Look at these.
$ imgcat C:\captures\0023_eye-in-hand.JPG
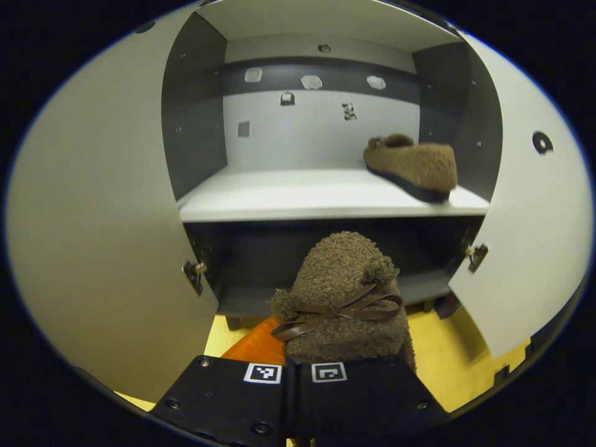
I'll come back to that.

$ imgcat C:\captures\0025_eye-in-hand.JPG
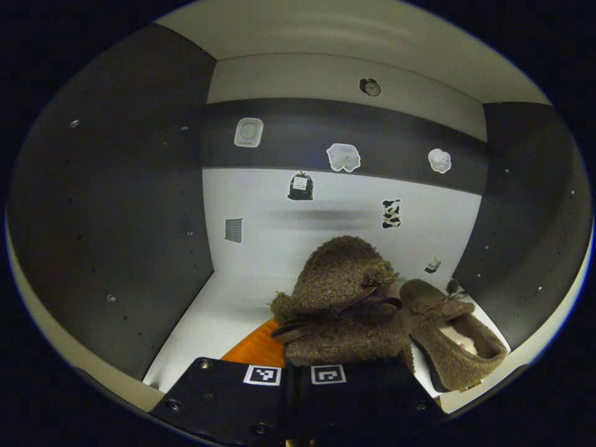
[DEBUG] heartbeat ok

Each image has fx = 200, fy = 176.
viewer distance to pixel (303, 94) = 0.220 m.
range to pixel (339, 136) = 0.243 m.
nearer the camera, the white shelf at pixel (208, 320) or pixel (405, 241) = The white shelf at pixel (208, 320).
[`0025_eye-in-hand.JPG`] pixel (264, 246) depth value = 0.318 m.
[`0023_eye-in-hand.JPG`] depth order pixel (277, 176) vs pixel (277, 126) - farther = Pixel (277, 126).
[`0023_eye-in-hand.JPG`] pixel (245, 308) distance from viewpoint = 0.303 m.
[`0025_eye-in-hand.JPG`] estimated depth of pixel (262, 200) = 0.287 m.
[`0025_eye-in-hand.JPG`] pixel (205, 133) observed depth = 0.246 m.
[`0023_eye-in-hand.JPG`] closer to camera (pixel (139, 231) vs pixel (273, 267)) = Pixel (139, 231).
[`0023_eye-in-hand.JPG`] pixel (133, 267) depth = 0.128 m.
